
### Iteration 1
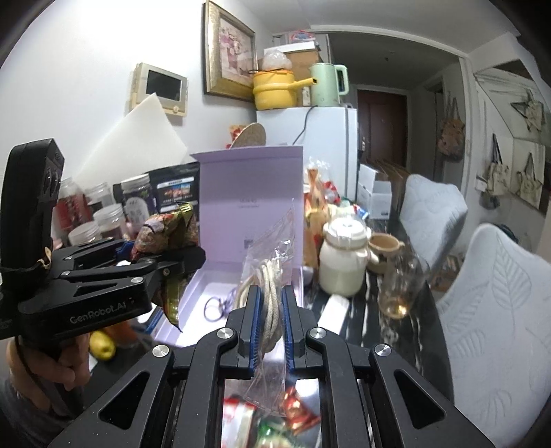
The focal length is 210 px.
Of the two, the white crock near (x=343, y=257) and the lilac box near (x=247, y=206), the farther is the lilac box.
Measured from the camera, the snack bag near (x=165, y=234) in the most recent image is 13.3 cm away.

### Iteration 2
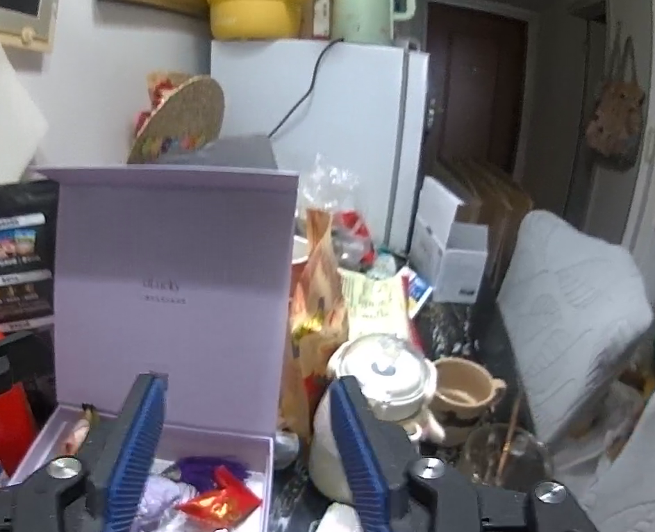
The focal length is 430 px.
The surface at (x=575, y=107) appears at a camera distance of 254.6 cm.
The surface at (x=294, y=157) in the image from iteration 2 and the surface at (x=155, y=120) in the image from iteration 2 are 48.5 cm apart.

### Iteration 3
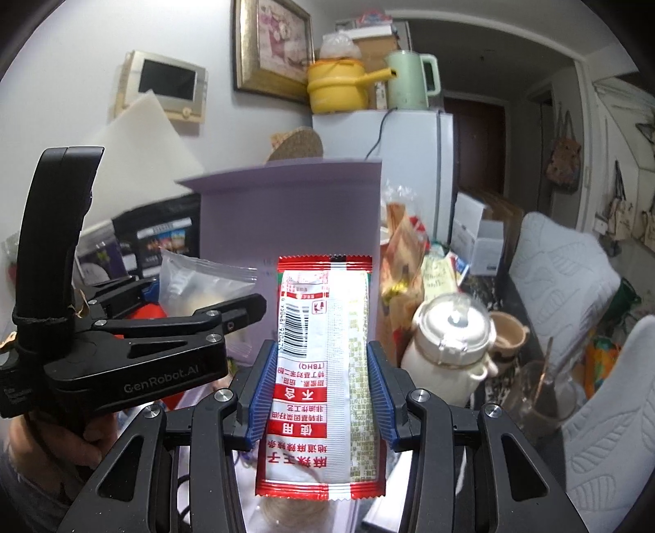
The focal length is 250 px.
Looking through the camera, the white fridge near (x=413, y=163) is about 75.3 cm away.
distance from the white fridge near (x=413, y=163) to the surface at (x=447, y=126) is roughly 18.5 cm
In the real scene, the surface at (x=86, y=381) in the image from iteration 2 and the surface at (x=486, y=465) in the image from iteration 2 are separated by 37.3 cm, point to point.

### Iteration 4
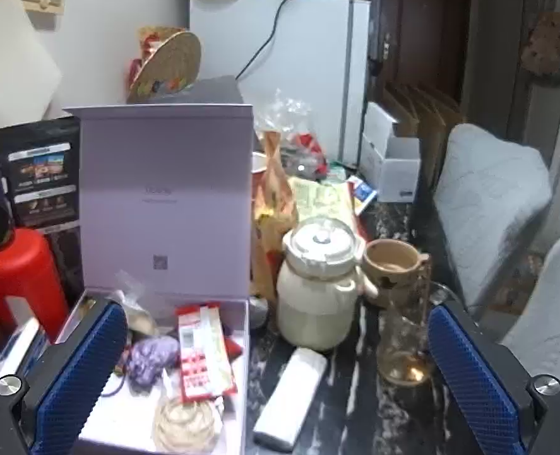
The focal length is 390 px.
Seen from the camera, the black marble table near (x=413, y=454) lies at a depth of 34.6 cm.
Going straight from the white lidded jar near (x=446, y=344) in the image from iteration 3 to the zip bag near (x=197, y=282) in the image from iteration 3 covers 20.9 cm.
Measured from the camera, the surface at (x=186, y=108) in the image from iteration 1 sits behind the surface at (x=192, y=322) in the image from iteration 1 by 23.4 cm.
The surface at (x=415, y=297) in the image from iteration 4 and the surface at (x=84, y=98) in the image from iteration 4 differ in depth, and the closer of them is the surface at (x=415, y=297) in the image from iteration 4.
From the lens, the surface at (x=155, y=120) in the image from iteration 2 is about 52.3 cm away.
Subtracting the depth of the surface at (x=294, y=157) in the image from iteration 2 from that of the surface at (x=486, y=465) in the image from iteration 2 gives -66.2 cm.
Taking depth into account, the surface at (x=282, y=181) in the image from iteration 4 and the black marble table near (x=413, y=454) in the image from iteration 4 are 33.6 cm apart.
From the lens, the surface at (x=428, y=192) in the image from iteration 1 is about 60.5 cm away.
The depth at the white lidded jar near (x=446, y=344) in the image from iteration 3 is 20.2 cm.
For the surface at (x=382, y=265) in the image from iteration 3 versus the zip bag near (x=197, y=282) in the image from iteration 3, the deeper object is the surface at (x=382, y=265) in the image from iteration 3.
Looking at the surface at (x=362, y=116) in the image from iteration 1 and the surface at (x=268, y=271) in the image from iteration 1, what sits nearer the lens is the surface at (x=268, y=271) in the image from iteration 1.
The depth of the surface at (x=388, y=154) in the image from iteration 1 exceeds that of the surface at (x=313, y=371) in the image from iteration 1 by 308.5 cm.
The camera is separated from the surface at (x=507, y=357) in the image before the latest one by 27.6 cm.
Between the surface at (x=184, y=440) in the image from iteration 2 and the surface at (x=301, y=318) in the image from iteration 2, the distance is 16.4 cm.
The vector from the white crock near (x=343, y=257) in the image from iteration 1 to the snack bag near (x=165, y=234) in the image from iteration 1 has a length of 31.1 cm.
